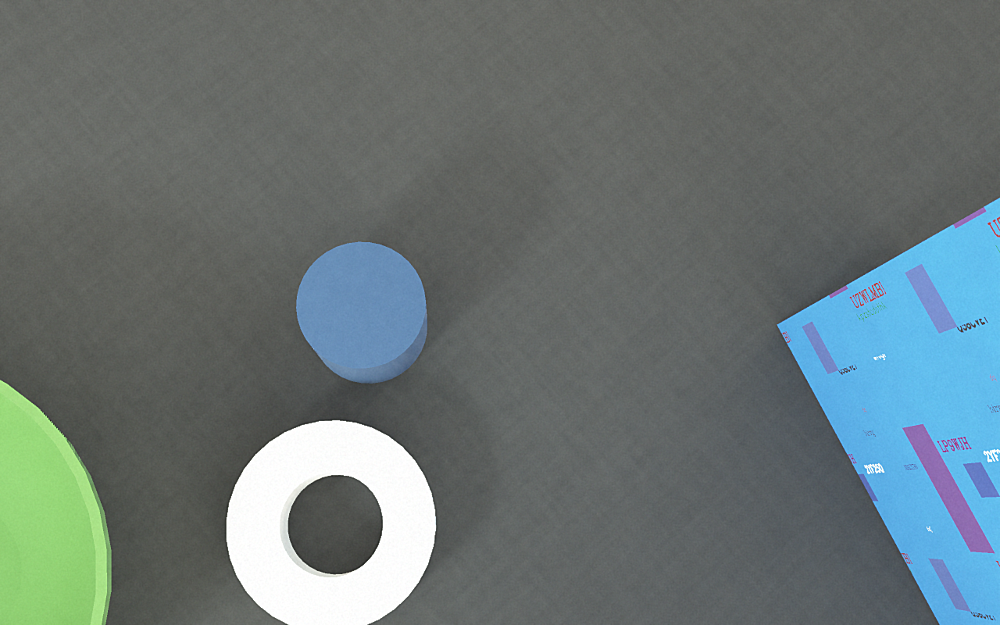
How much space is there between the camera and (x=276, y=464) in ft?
1.145

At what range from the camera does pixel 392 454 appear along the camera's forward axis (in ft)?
1.152

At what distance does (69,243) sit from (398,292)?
0.121 m

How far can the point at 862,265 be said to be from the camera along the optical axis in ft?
1.279

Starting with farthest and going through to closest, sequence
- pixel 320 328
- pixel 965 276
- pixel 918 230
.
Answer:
pixel 918 230
pixel 320 328
pixel 965 276

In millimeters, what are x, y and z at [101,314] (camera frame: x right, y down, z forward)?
(-133, 1, 373)

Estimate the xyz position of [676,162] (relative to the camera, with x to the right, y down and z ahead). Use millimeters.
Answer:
(62, -53, 393)

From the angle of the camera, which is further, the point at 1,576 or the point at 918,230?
the point at 918,230

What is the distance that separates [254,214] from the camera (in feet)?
1.254

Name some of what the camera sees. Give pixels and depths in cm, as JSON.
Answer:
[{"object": "cylinder", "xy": [363, 312], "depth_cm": 33.9}]

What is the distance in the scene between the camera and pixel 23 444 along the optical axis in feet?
1.135

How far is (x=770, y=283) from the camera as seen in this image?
38.7 cm

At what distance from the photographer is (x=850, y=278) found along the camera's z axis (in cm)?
38.9

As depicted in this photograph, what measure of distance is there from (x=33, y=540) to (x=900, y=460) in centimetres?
27.1

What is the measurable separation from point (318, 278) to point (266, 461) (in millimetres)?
60

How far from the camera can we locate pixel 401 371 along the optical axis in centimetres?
37.1

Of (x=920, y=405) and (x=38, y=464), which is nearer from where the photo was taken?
(x=920, y=405)

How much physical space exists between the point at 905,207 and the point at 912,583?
129mm
